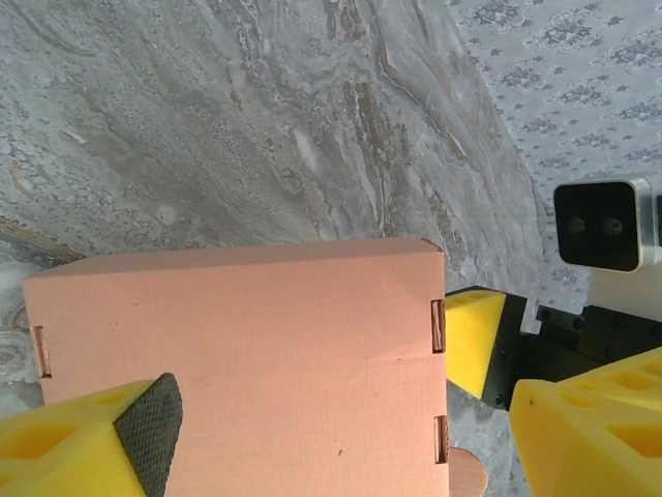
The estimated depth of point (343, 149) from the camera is 32 cm.
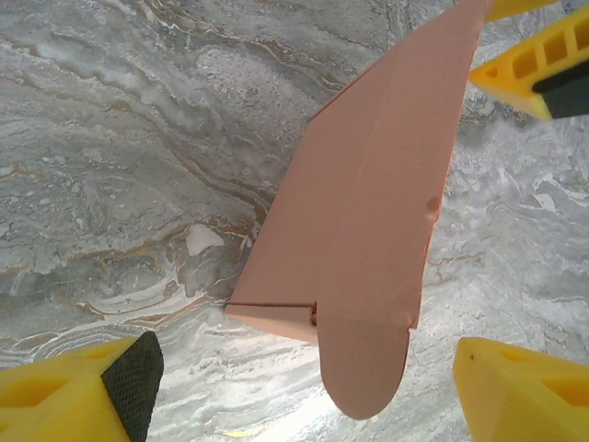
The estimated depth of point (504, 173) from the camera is 36 cm.
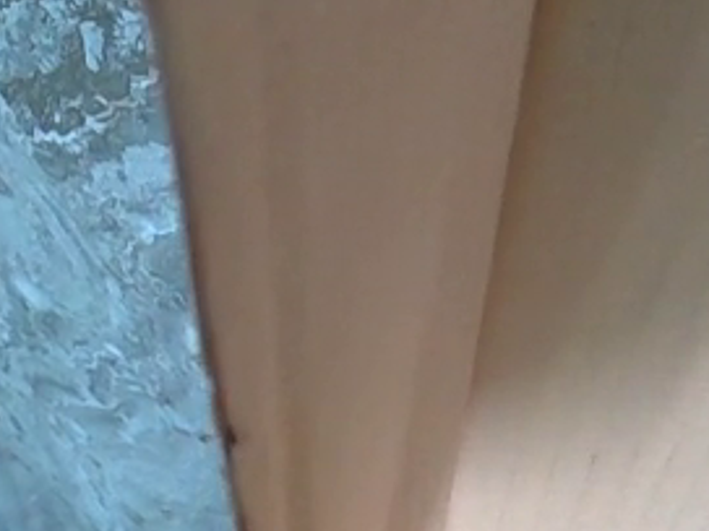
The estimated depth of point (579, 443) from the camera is 12 cm.
